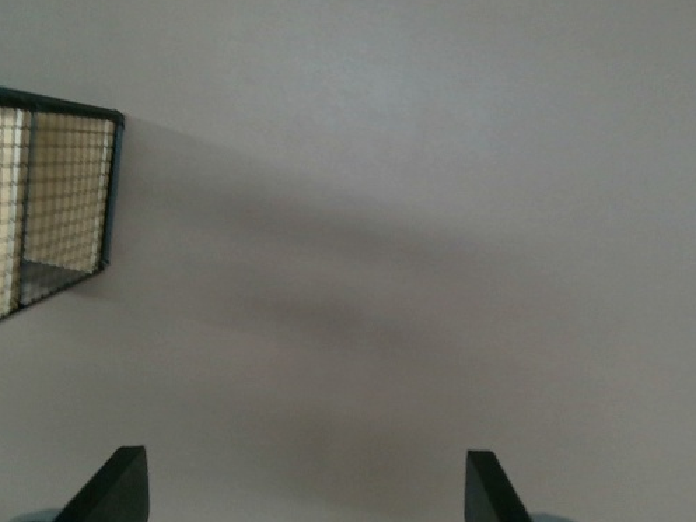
What's the spatial distance between the surface at [457, 170] and the surface at [348, 112], in cm?
11.8
If I drew a straight line from the surface at [175, 151] to the surface at [663, 72], how long would it be, in cm?
46.6
Distance from the surface at [214, 412] to the surface at [44, 69], in cm?
38.1
Which of these two is further from the camera: the surface at [214, 412], the surface at [663, 72]?
surface at [214, 412]
How far from the camera would you say the surface at [348, 112] is, in cm?
51.4
Would you say the surface at [675, 300] lies more than 23 cm from where the camera is?
Yes.
